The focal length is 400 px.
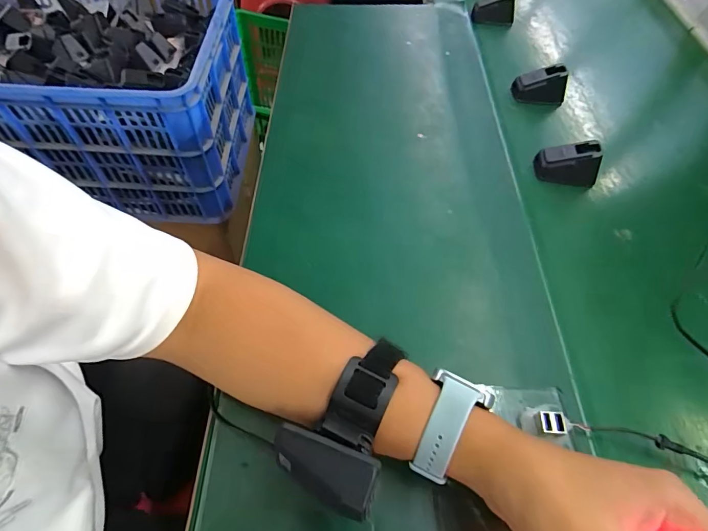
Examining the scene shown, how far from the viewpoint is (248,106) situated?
0.995m

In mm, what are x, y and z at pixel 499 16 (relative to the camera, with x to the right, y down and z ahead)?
(242, -416, 668)

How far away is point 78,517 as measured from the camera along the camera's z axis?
1.048 feet

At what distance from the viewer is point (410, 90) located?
557 mm

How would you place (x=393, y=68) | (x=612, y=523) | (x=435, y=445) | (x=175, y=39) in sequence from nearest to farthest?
(x=612, y=523)
(x=435, y=445)
(x=393, y=68)
(x=175, y=39)

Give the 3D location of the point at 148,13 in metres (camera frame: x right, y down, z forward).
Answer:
(-0.406, -0.500, 0.791)

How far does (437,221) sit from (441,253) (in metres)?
0.041

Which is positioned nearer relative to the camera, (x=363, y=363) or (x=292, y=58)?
(x=363, y=363)

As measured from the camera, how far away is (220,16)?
730mm

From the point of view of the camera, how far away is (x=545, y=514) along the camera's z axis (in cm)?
19.8

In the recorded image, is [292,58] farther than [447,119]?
Yes

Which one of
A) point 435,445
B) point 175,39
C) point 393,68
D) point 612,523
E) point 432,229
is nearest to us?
point 612,523

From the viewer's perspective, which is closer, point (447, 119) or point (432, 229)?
point (432, 229)

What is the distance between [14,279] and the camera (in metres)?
0.191

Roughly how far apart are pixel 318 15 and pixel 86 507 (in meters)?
0.740

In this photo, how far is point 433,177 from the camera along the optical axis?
0.457m

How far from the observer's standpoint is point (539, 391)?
32.0 cm

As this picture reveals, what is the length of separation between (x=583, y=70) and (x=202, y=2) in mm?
1086

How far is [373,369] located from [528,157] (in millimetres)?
375

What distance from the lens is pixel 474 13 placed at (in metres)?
0.663

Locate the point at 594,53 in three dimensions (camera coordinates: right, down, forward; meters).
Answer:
(0.686, -0.606, 1.142)

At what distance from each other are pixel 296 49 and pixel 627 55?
0.904m

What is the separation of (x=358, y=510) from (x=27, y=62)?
35.36 inches
